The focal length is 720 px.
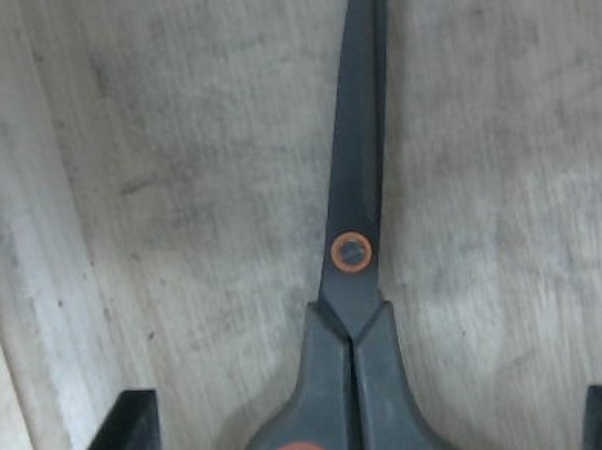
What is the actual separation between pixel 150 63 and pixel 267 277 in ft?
0.211

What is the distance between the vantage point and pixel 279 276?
0.195m

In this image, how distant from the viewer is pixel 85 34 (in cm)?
18.6

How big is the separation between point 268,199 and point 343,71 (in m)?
0.039

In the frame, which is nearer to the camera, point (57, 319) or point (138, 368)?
point (57, 319)

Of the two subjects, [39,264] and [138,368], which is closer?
[39,264]

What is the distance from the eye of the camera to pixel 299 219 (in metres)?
0.192

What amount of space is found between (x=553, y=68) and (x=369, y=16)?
0.158 feet

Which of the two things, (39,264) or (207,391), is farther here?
(207,391)

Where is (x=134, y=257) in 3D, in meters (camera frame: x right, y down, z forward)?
(-0.046, 0.009, 0.198)

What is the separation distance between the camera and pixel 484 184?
185 millimetres

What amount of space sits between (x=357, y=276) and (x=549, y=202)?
5.3 cm

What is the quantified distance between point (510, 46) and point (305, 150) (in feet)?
0.190

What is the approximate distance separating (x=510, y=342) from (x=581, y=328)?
1.9 cm

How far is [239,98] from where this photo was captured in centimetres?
18.6

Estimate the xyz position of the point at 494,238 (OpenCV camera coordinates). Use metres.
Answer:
(0.051, 0.003, 0.188)

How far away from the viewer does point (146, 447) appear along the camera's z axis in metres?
0.131

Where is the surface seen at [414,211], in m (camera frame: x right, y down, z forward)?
(0.030, -0.003, 0.188)

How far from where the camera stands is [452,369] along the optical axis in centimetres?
19.6

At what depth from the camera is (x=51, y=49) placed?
0.617ft

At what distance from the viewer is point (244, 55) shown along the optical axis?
0.184 m
